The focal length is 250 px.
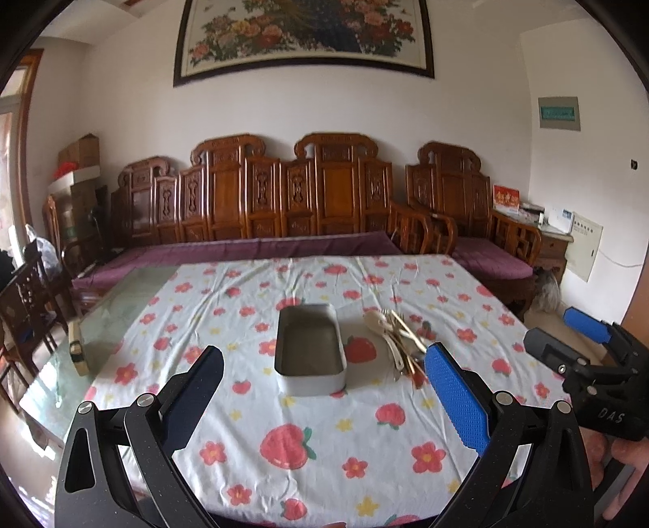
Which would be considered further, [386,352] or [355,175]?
[355,175]

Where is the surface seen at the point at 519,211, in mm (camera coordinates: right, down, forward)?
(1542, -512, 1469)

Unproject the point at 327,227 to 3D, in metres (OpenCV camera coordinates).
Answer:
(0.019, -0.303, 1.522)

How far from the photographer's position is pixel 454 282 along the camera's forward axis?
755 millimetres

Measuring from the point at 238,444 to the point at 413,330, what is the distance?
440 millimetres

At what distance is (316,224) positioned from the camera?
4.960ft

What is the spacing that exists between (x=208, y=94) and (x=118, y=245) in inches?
51.32

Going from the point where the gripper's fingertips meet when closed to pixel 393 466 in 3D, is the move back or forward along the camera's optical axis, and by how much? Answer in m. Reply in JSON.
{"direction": "forward", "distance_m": 0.139}

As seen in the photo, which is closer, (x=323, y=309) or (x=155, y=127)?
(x=323, y=309)

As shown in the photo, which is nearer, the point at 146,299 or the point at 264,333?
the point at 264,333

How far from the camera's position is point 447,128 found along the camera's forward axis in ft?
4.510

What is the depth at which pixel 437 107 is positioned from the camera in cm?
130.8

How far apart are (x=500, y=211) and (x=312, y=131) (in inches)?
57.68

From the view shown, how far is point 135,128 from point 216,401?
201.0 centimetres

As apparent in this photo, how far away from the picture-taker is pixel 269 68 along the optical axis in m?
1.173

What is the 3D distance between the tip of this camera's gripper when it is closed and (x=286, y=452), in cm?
28.3

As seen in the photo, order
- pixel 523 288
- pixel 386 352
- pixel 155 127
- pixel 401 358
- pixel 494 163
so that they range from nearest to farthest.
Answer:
pixel 401 358 < pixel 386 352 < pixel 523 288 < pixel 155 127 < pixel 494 163

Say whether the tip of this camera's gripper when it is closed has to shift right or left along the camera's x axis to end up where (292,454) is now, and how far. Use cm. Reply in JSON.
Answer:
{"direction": "left", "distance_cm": 4.6}

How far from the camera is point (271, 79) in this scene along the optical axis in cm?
121.3

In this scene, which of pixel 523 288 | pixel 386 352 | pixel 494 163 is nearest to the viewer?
pixel 386 352

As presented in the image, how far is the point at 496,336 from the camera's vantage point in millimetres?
499

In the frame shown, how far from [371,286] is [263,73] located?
151.5cm

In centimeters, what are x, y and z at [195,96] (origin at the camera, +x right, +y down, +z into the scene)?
(-87.7, -122.3, 120.3)

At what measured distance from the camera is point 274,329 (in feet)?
1.844

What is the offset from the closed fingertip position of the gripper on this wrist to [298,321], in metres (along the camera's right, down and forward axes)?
(-0.058, 0.069, 0.436)

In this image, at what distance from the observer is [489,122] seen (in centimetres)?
132.5

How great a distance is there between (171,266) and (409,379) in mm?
927
